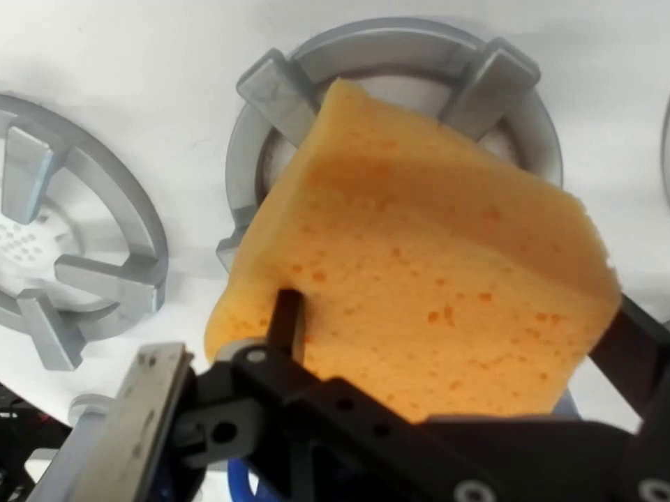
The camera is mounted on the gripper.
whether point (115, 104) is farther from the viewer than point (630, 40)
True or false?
True.
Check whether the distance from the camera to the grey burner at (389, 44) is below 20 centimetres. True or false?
True.
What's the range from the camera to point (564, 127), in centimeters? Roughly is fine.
19
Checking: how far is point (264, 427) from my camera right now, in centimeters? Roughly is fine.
11
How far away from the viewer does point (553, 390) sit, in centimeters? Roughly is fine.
15
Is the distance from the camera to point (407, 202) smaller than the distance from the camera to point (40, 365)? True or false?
True.
